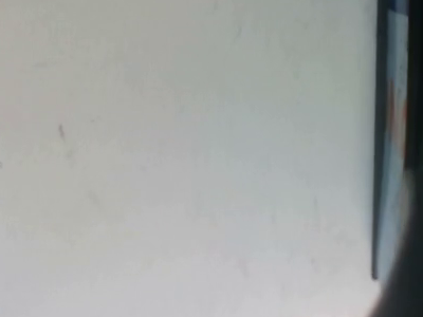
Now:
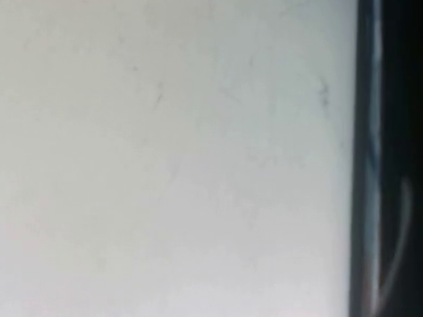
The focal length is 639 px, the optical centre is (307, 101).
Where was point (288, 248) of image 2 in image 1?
[324, 96]
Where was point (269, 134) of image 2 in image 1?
[309, 4]
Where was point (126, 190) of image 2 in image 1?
[198, 52]
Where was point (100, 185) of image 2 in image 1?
[178, 48]
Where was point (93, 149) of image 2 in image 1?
[172, 19]
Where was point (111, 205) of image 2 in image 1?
[186, 64]
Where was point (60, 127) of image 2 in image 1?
[146, 1]
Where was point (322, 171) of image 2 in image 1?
[350, 33]
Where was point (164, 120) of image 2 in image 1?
out of view
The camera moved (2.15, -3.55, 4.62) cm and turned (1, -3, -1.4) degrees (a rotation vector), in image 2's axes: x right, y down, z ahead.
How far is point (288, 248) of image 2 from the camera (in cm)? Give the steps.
Same point in image 1: (324, 96)
Lens distortion: small
With the camera's turn undone = (324, 96) rotated by (-1, 3, 1.4) degrees = (358, 108)
Shift in y = 108 - 248 = -140 px
Pixels from centre = 108 - 101 = 7 px
Depth = (focal length * move down - pixels from centre * move ahead) / shift = (639 * (-3.55) - 7 * 4.62) / (-140) = (-2268.45 - 32.34) / (-140) = -2300.79 / (-140) = 16.4 cm
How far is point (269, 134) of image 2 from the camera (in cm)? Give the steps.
Same point in image 1: (309, 4)
Lens distortion: small
With the camera's turn undone = (309, 4) rotated by (-1, 3, 1.4) degrees = (345, 16)
Shift in y = 16 - 134 = -118 px
Pixels from centre = 16 - 101 = -85 px
Depth = (focal length * move down - pixels from centre * move ahead) / shift = (639 * (-3.55) - (-85) * 4.62) / (-118) = (-2268.45 - (-392.7)) / (-118) = -1875.75 / (-118) = 15.9 cm
